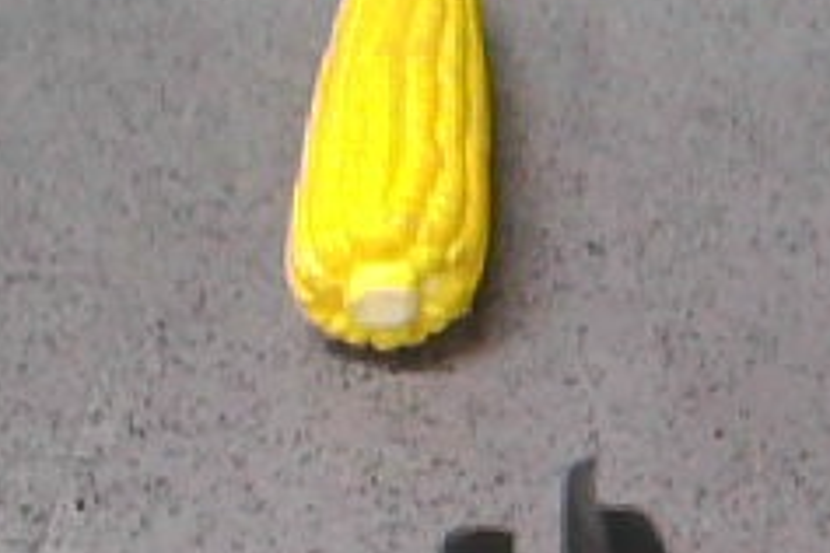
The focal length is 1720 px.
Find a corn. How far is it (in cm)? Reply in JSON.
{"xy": [386, 208], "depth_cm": 41.5}
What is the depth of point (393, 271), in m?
0.413
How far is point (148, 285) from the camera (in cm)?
45.7
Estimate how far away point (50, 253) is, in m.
0.466
